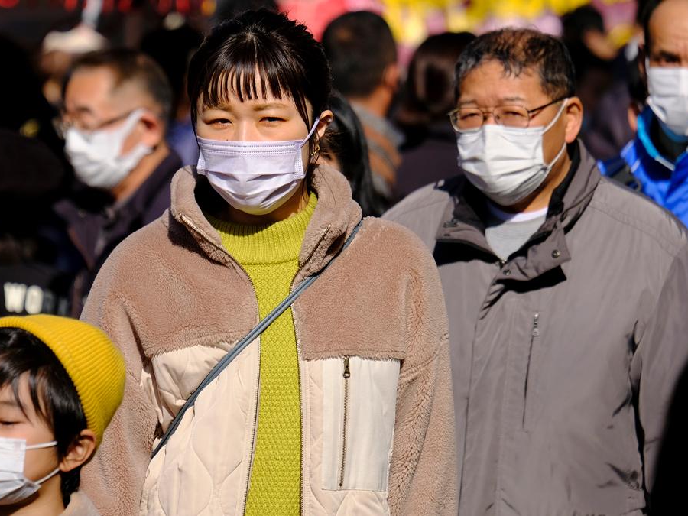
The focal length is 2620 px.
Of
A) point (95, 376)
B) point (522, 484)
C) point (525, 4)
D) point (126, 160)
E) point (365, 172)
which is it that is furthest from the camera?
point (525, 4)

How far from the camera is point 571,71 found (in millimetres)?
9135

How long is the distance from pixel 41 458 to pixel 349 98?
24.9 ft

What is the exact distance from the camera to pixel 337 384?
6.71 meters

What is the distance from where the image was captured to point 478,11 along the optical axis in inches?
1014

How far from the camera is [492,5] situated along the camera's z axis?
25.4m

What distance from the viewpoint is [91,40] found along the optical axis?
19.7 metres

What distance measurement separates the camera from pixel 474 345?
8.39 meters

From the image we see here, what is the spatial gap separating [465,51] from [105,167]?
3146 mm

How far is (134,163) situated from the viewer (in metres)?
12.0

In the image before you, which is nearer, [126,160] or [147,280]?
[147,280]

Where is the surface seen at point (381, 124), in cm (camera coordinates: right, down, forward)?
(19, -67, 1329)

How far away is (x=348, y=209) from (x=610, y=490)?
150 centimetres

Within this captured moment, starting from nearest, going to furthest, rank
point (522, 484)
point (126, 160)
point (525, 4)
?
point (522, 484) → point (126, 160) → point (525, 4)

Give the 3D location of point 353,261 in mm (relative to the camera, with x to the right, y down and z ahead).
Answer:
(26, 10, 7055)

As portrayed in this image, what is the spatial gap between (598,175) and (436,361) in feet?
6.11

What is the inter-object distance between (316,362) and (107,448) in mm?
598

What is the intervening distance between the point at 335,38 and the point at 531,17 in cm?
1076

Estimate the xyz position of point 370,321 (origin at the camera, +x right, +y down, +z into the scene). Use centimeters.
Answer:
(7, 17, 685)

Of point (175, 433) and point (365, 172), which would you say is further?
point (365, 172)

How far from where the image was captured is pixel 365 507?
6.68 m

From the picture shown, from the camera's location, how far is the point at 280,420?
6776 mm
